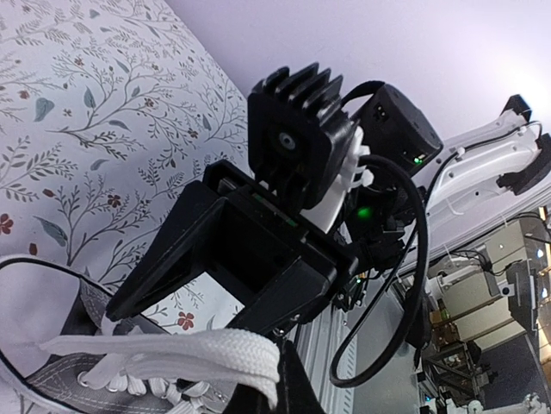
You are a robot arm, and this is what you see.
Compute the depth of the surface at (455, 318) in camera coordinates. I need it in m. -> 3.627 m
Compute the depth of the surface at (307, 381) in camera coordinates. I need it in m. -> 0.068 m
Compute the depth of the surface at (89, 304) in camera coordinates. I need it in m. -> 0.137 m
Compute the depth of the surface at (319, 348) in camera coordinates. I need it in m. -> 0.371 m
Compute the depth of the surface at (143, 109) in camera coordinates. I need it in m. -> 0.322 m
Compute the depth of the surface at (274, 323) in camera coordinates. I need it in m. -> 0.117 m
